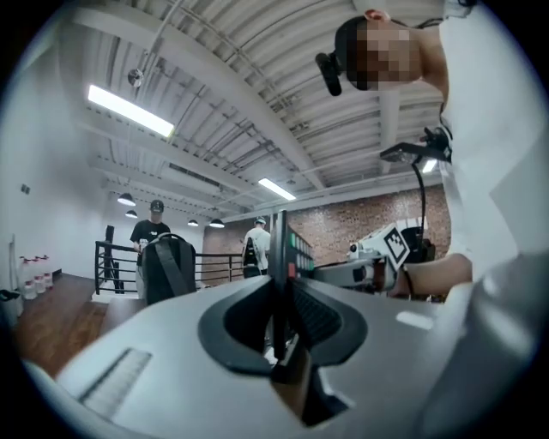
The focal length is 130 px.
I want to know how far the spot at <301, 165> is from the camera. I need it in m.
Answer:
2.306
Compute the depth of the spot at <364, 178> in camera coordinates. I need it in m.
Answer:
3.014
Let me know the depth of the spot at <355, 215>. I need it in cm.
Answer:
305.6
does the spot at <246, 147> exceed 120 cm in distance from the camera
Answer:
Yes.
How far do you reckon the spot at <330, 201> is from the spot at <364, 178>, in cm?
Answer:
112.1
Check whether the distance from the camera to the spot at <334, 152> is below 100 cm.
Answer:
No.
